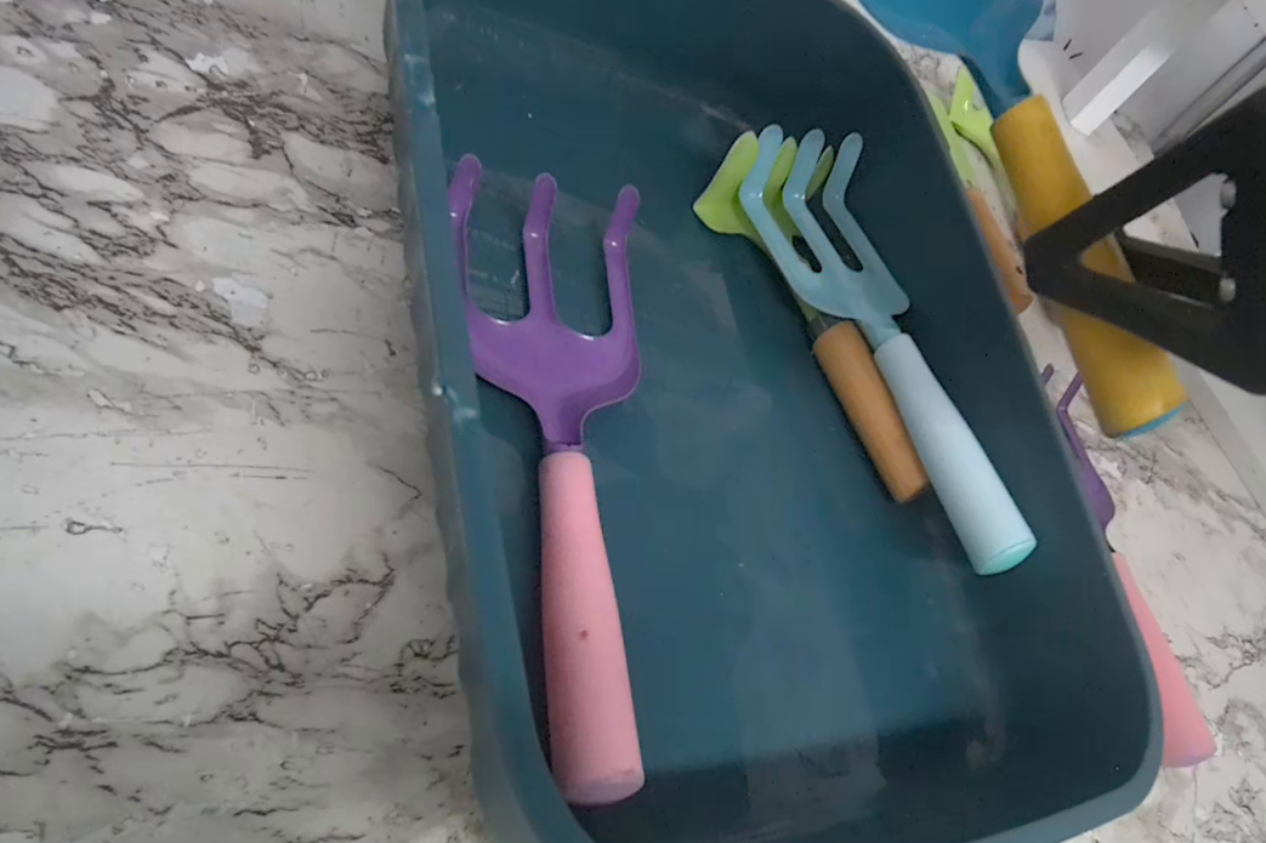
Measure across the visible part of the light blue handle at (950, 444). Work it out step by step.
Physical span ≈ 10.3 cm
Edges: (896, 336), (1011, 566)
Apparent span = √((1011 - 896)² + (566 - 336)²) = 257 px
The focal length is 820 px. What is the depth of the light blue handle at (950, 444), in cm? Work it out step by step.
Distance = focal length × physical span / apparent span = 820 × 10.3 / 257 = 32.9 cm
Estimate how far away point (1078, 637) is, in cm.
31.2
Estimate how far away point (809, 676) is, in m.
0.298
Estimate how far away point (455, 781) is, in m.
0.224
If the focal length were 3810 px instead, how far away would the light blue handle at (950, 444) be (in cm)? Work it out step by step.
Distance = focal length × physical span / apparent span = 3810 × 10.3 / 257 = 152.7 cm
